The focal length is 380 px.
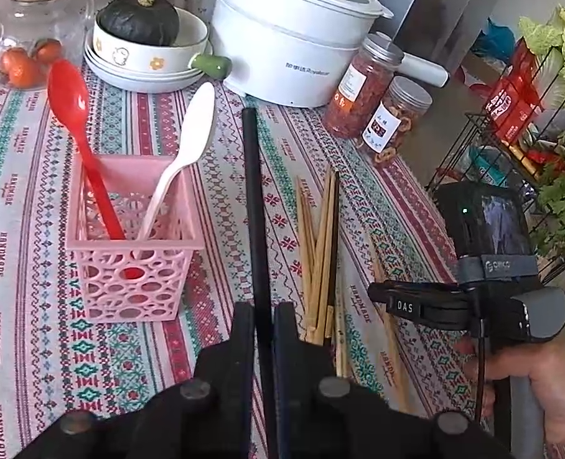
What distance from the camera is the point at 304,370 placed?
8.4cm

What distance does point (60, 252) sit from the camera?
27.1 centimetres

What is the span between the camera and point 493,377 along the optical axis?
219mm

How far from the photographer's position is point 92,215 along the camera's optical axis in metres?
0.253

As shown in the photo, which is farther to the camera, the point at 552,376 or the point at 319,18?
the point at 319,18

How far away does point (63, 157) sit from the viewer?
328mm

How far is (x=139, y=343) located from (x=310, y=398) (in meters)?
0.213

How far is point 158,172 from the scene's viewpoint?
0.244 metres

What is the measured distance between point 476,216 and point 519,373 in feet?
0.366

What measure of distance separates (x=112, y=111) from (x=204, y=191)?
155 mm

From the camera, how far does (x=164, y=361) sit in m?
0.252

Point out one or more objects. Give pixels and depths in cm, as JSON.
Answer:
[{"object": "white electric pot", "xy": [292, 32], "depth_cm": 41.9}, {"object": "squash", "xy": [139, 20], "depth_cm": 37.1}, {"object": "black chopstick", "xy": [256, 224], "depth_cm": 13.7}, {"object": "red spoon", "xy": [74, 119], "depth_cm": 20.2}, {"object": "white spoon", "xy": [190, 140], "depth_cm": 21.3}, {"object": "pink basket", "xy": [130, 247], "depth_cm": 19.5}]

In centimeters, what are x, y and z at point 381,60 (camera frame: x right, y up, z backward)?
(12.6, 21.1, -43.8)

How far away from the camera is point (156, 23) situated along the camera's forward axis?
1.258 ft

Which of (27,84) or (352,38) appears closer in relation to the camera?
(27,84)

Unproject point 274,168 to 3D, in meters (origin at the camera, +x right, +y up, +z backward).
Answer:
(-0.009, 0.070, -0.434)

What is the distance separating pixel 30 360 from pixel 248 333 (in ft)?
0.673

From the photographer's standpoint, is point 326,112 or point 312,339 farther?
point 326,112
